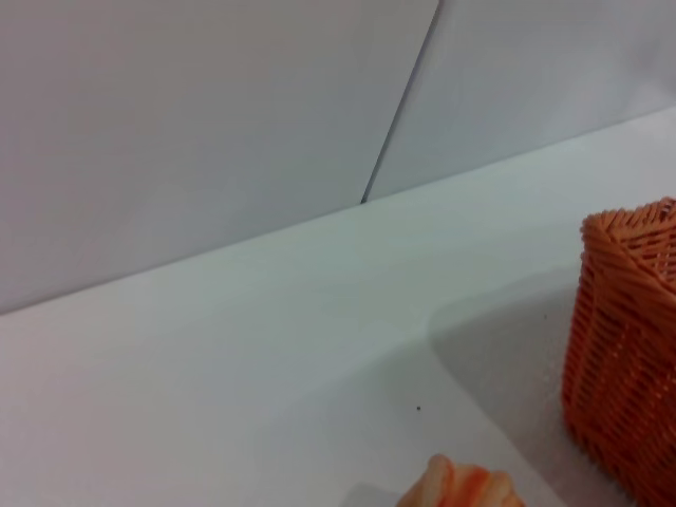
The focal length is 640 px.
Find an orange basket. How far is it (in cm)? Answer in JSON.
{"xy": [627, 337], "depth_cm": 24.5}
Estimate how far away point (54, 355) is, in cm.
25.4
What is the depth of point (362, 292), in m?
0.34
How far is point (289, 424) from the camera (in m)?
0.26
